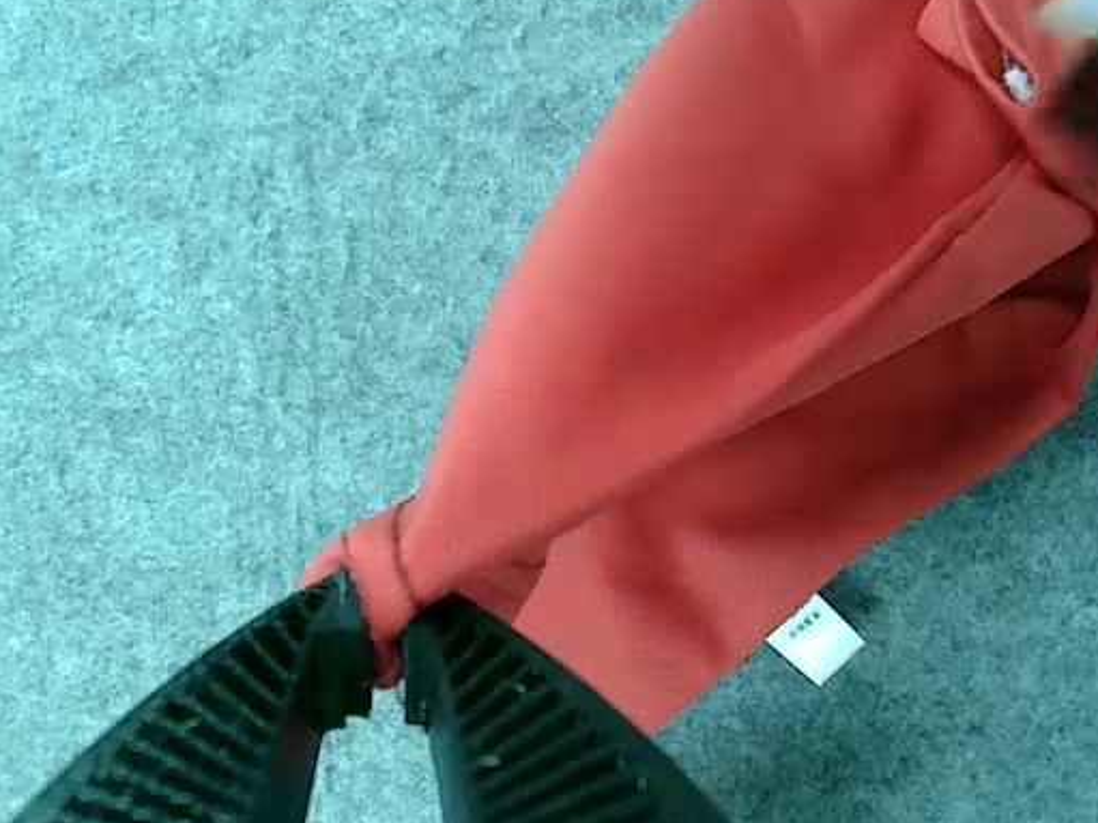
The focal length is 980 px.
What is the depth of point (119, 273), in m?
0.283
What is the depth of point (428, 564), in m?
0.129
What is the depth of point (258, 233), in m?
0.273
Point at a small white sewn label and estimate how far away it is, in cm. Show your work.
Location: (817, 639)
Edges: (793, 663), (840, 615)
Apparent size = √((840 − 793)² + (663 − 615)²) = 67 px
Actual size ≈ 1.5 cm
Distance from the camera = focal length × actual size / apparent size = 980 × 1.5 / 67 = 21.9 cm
